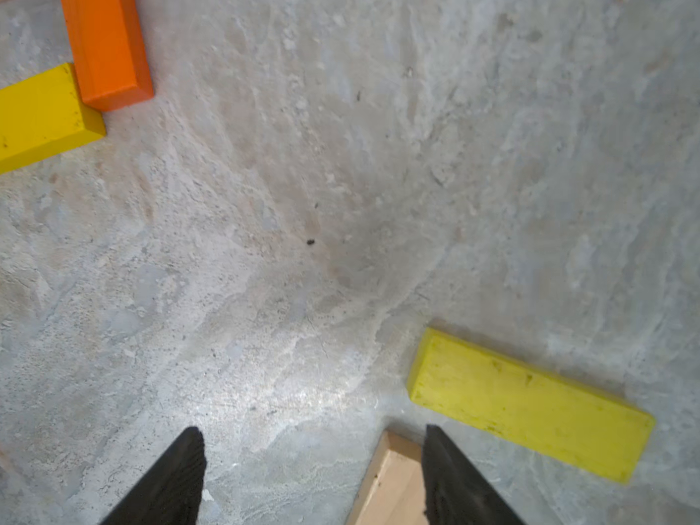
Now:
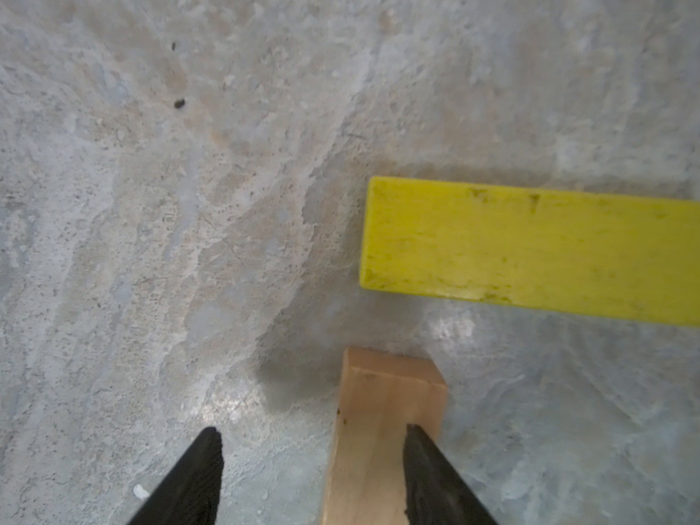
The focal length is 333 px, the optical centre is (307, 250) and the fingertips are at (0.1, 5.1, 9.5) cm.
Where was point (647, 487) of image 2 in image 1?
out of view
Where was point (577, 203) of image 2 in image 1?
[554, 387]
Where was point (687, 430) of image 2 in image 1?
out of view
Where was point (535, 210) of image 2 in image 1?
[528, 384]
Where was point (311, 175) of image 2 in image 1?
[388, 312]
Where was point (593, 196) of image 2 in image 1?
[563, 385]
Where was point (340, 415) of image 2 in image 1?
[377, 479]
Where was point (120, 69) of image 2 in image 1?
[275, 208]
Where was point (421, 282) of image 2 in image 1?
[449, 408]
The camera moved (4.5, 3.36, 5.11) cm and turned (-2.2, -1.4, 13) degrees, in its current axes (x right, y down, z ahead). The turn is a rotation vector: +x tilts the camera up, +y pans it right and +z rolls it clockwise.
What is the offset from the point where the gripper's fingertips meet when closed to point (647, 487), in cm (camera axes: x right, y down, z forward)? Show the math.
Match in image 1: out of view, so can't triangulate
Depth by eye ≈ 10.7 cm
Right of the camera ≈ 11.0 cm
Down from the camera ≈ 7.1 cm
From the fingertips = (right, down, depth) - fingertips = (11.0, 7.1, 10.7) - (0.1, 5.1, 9.5) = (10.9, 2.0, 1.2) cm
Would the fingertips close on that exact spot? no
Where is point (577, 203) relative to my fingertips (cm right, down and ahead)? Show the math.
Match in image 1: (554, 387)
Lens distortion: small, but non-square pixels can throw off triangulation
Depth by eye ≈ 8.4 cm
Right of the camera = (x - centre x) * depth / focal length = (577 - 307) * 8.4 / 333 = 6.8 cm
Down from the camera = (y - centre y) * depth / focal length = (203 - 250) * 8.4 / 333 = -1.2 cm
From the fingertips = (right, down, depth) - fingertips = (6.8, -1.2, 8.4) - (0.1, 5.1, 9.5) = (6.7, -6.3, -1.1) cm
Would the fingertips close on that exact spot? no
